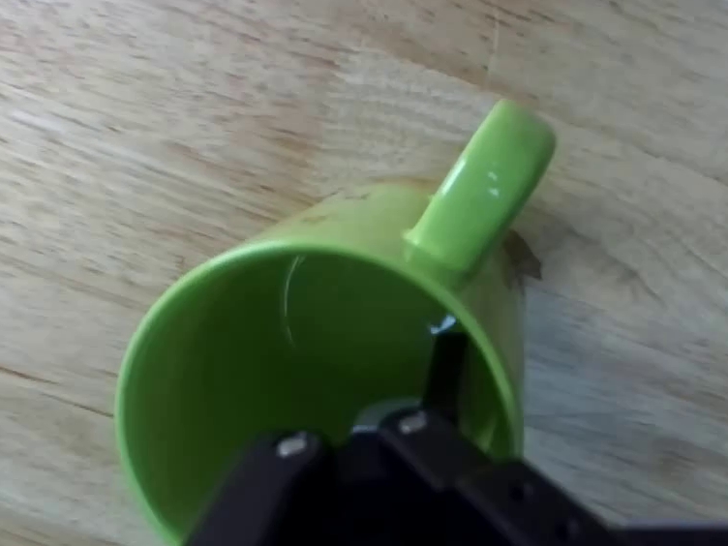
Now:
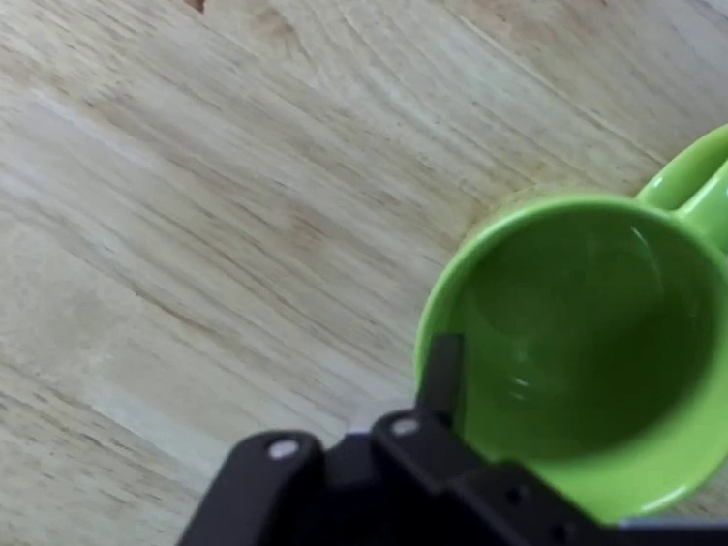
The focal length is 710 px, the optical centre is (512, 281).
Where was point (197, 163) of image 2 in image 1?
[554, 422]
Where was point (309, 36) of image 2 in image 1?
[654, 276]
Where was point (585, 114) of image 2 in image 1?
out of view
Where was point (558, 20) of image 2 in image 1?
out of view
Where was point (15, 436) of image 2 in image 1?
out of view
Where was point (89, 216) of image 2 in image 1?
hidden
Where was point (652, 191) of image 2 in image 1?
out of view
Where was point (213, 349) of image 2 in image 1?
out of view
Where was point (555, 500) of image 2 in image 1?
on the gripper
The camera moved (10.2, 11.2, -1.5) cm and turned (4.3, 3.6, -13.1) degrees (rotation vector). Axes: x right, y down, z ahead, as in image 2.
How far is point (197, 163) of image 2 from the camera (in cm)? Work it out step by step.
In image 1: (554, 422)
Lens distortion: small
With the camera's turn undone = (554, 422) rotated by (-4.3, -3.6, 13.1) degrees = (470, 479)
Disparity in y = 479 - 163 = 316 px
Pixels from centre = 479 - 281 = 198 px
Depth = (focal length × move down - pixels from centre × move ahead) / disparity = (710 × 11.2 - 198 × (-1.5)) / 316 = (7952 - (-297)) / 316 = 8249 / 316 = 26.1 cm
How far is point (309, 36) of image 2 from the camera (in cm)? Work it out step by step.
In image 1: (654, 276)
Lens distortion: small
With the camera's turn undone = (654, 276) rotated by (-4.3, -3.6, 13.1) degrees = (600, 356)
Disparity in y = 356 - 36 = 320 px
Pixels from centre = 356 - 281 = 75 px
Depth = (focal length × move down - pixels from centre × move ahead) / disparity = (710 × 11.2 - 75 × (-1.5)) / 320 = (7952 - (-112.5)) / 320 = 8064.5 / 320 = 25.2 cm
